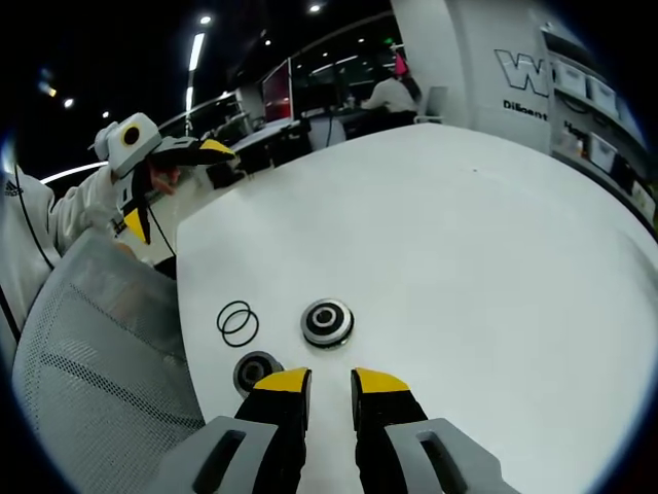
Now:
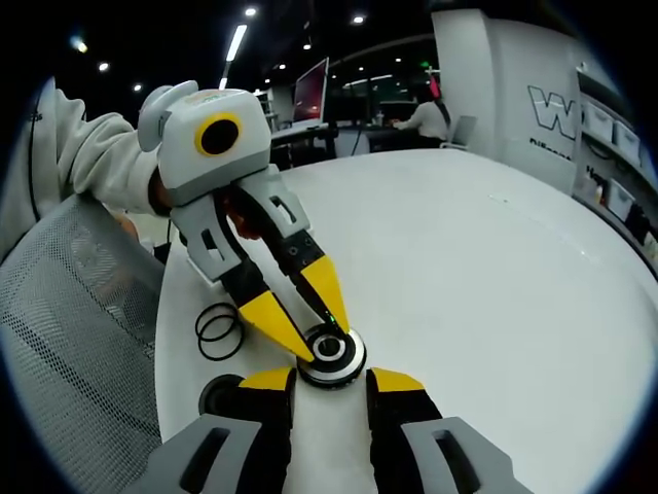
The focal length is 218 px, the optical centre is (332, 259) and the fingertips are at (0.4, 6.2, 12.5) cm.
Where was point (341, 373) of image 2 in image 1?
[334, 334]
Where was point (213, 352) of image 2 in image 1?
[235, 340]
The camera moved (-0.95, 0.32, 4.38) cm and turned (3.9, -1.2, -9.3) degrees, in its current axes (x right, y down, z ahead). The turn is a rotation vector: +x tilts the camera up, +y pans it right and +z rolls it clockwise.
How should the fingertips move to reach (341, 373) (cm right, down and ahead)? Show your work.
Match in image 1: (334, 334)
Lens distortion: too large to triangulate
Estimated depth: about 11.0 cm
Right of the camera: about 0.5 cm
Down from the camera: about 6.4 cm
Offset = (right, down, depth) - fingertips = (0.5, 6.4, 11.0) - (0.4, 6.2, 12.5) = (0.1, 0.2, -1.5) cm
Is that point where the fingertips would close? yes
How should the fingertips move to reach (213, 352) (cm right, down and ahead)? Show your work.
Match in image 1: (235, 340)
Lens distortion: too large to triangulate
Estimated depth: about 14.2 cm
Right of the camera: about -9.4 cm
Down from the camera: about 7.3 cm
Offset = (right, down, depth) - fingertips = (-9.4, 7.3, 14.2) - (0.4, 6.2, 12.5) = (-9.8, 1.1, 1.7) cm
Is that point where the fingertips would close? no
